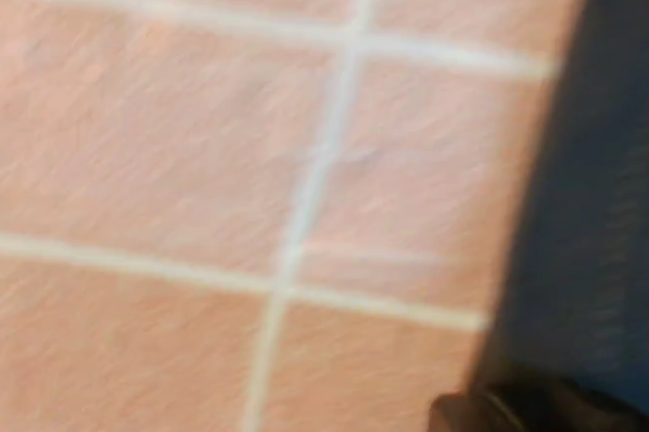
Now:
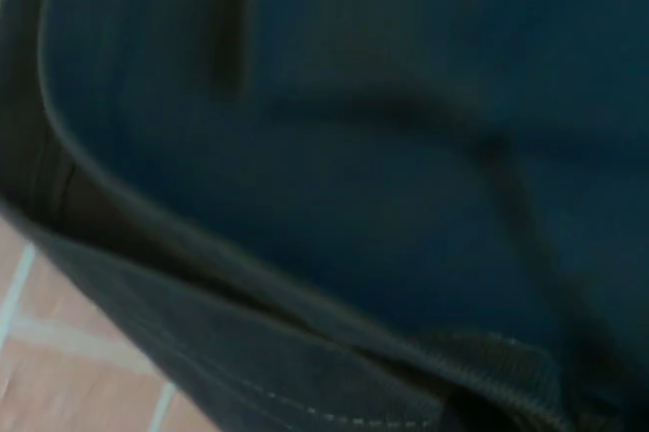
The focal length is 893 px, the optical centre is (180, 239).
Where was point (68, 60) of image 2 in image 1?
out of view
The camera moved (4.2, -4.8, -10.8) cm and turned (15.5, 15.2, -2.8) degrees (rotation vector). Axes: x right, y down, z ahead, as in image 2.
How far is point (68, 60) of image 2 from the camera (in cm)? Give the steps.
Same point in image 1: out of view, so can't triangulate
Estimated depth ~ 19.7 cm
